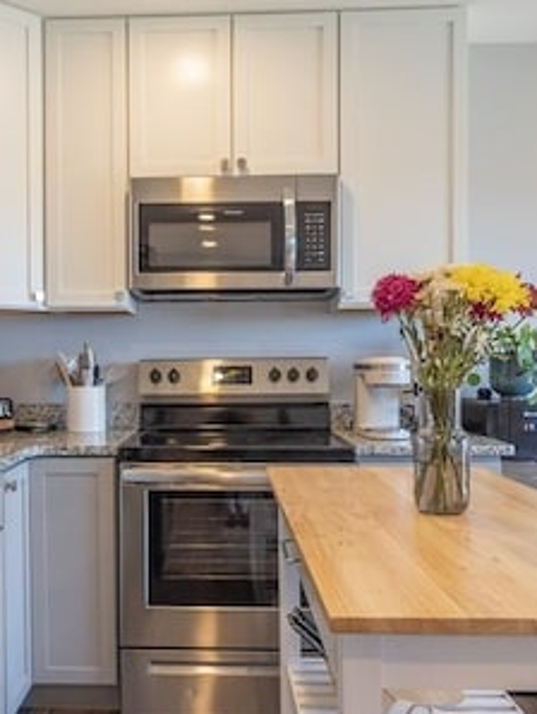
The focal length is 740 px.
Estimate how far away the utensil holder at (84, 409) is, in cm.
282.0
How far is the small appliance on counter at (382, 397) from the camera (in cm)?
278.1
